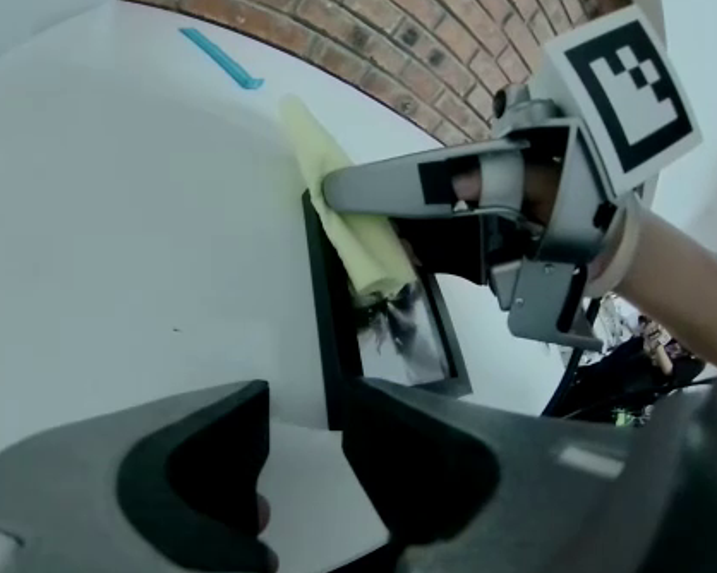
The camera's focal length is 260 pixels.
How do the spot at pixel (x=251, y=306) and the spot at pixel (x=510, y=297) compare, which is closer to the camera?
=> spot at pixel (x=251, y=306)
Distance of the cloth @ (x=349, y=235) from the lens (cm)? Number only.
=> 15.9
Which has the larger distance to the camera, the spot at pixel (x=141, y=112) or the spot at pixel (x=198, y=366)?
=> spot at pixel (x=141, y=112)
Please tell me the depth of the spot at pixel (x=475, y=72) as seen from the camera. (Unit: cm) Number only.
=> 46.7
